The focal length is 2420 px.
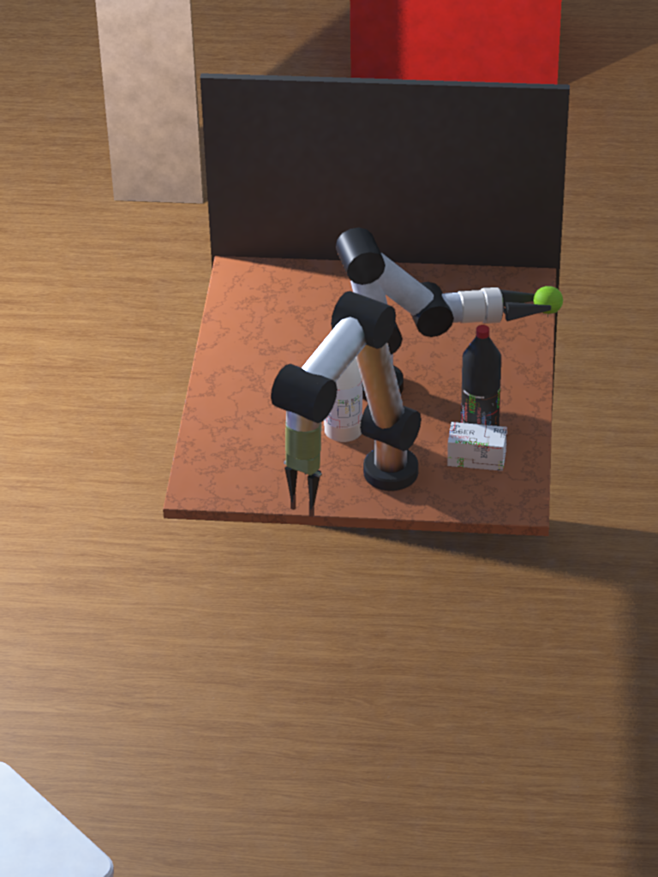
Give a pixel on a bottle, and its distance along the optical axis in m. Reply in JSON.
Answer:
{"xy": [481, 380], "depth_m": 5.388}

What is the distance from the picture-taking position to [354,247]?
17.662ft

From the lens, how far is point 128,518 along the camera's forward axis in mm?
6641

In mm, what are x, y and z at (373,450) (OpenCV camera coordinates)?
(102, 28, 5464)

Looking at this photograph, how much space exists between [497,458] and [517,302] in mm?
440

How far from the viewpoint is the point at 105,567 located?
6496mm

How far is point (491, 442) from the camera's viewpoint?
17.790 feet

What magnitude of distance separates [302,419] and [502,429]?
676 mm

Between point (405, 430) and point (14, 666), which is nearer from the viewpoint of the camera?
point (405, 430)

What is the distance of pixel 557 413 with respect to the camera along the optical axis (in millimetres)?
6947

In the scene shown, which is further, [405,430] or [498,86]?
[498,86]

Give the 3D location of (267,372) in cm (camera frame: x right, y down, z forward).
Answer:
(-14.5, -15.5, 573.8)

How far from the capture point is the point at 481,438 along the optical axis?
17.828 ft

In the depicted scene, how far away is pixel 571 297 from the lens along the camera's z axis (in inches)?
289.70

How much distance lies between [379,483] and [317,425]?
468 mm

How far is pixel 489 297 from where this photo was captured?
220.01 inches

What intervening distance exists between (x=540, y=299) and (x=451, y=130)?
0.49 metres

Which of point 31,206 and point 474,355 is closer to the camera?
point 474,355
